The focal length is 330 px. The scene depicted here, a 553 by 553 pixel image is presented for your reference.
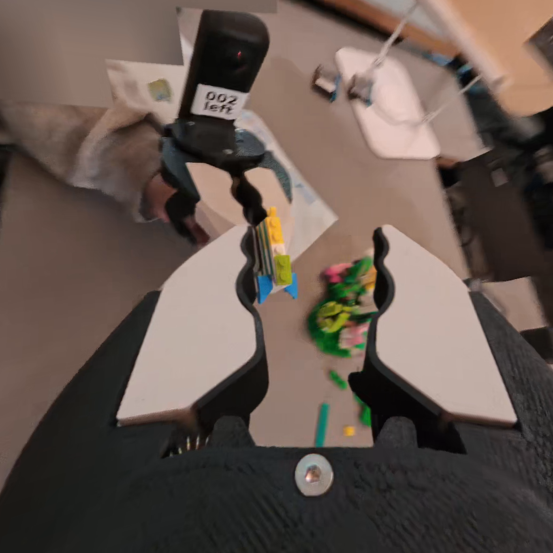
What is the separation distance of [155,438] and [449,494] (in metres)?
0.05

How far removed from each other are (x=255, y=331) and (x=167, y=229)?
0.941 ft

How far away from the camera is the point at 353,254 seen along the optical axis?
16.76 inches

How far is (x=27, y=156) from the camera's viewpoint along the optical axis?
31.4 cm

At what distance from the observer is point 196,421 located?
6.8 cm

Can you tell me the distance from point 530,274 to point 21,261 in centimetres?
68.5

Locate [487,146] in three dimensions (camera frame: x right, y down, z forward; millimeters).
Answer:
(1225, -755, 1687)

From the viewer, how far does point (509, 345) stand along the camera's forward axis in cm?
7.1

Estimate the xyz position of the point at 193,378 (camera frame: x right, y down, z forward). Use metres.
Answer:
(-0.017, 0.021, 0.073)

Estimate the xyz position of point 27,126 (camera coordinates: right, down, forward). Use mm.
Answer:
(-197, -123, 281)

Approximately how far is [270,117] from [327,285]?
0.801ft

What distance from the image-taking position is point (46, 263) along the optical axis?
29.8cm

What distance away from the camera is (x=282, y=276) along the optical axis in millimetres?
175

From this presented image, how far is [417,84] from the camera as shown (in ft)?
2.01

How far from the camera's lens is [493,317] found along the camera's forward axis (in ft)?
0.26

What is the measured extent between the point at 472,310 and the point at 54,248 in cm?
32.6

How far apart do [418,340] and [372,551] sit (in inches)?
1.66

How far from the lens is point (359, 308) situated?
0.37m
